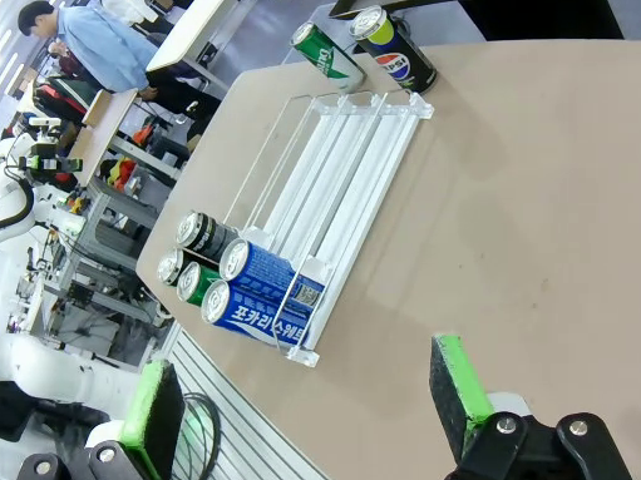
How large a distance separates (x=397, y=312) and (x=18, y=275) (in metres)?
2.916

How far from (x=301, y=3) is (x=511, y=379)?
149.16 inches

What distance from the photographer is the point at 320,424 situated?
0.511 metres

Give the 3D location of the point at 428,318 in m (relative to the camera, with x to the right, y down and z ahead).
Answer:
(0.114, 0.084, 0.471)

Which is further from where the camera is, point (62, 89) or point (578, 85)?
point (62, 89)

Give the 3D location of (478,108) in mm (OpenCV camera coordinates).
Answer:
(199, -167, 539)

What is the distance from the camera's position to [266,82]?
3.331 feet

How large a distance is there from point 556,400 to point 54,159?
99.9 cm

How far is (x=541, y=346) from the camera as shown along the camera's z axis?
1.224 feet

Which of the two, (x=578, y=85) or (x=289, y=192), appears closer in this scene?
(x=578, y=85)

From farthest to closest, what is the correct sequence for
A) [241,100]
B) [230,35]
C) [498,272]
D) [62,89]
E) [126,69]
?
[230,35] → [62,89] → [126,69] → [241,100] → [498,272]

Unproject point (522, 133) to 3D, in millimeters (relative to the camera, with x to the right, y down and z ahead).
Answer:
(230, -122, 478)

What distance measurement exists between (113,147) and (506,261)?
2457 mm

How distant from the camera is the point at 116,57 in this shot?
7.390 ft

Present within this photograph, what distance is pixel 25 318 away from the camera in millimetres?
2254

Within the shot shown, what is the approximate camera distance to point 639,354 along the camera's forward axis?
307mm

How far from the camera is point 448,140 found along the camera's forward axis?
55.3 centimetres

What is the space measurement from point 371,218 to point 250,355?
0.876 ft

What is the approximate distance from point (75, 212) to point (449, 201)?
2.693 m

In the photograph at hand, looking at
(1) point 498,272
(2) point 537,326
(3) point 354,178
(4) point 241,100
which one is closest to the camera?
(2) point 537,326

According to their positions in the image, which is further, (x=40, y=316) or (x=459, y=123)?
(x=40, y=316)

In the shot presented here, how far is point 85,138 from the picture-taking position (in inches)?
104.87

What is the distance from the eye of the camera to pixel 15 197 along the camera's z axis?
889mm
